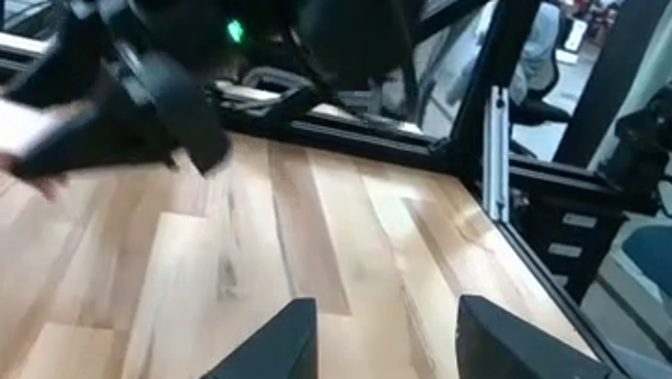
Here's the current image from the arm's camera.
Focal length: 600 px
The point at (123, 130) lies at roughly 305 mm from the camera.
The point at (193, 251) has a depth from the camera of 413 mm.
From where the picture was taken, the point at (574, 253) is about 757 mm away.
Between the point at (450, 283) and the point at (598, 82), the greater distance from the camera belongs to the point at (598, 82).
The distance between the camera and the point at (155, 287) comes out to 366 mm.
